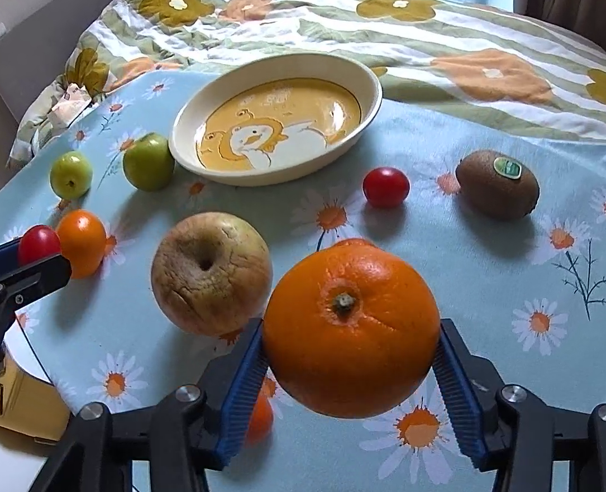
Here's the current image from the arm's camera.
What distance is the daisy-print tablecloth @ (571, 334) from the camera at?
about 165 millimetres
How far is pixel (308, 465) from me, looking through this camera?
about 162 millimetres
For this image, is the camera closer to pixel (187, 85) or not, when compared with pixel (416, 404)? True or false?
false
From this vantage point, how far off is pixel (581, 393)?
about 142 millimetres
depth of pixel (186, 46)
about 987 millimetres
If I'm looking through this camera, how far away is pixel (301, 345)?
about 93 millimetres
Tell me the distance between pixel (416, 404) and the daisy-print tablecloth @ (571, 334).
about 112 millimetres
What is the direct line distance between pixel (187, 85) and pixel (581, 393)?
about 537 millimetres
